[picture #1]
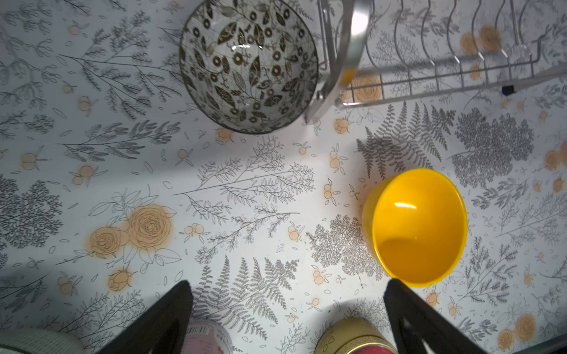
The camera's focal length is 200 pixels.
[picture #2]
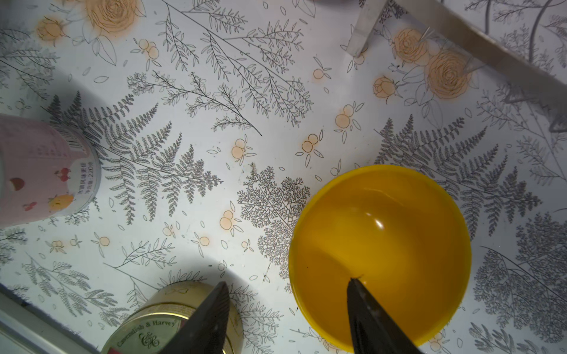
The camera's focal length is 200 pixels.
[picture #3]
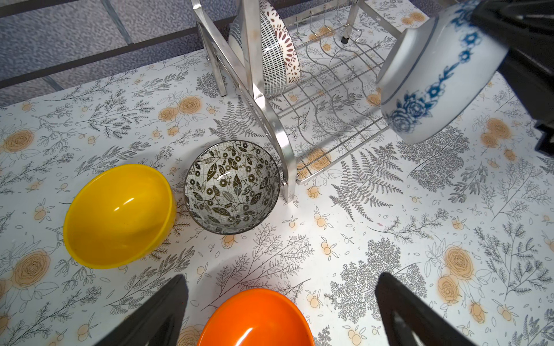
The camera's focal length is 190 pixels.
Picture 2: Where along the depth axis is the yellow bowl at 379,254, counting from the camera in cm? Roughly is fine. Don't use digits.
seventeen centimetres

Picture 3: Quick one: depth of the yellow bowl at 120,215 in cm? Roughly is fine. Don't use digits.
twenty-six centimetres

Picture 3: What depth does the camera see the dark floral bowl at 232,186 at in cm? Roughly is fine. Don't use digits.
twenty-nine centimetres

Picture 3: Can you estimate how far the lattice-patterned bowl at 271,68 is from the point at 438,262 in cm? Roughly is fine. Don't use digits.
thirty-four centimetres

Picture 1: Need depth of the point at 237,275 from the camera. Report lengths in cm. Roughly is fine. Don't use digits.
twenty-two centimetres

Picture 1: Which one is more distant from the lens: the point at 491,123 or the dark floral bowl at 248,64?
the point at 491,123

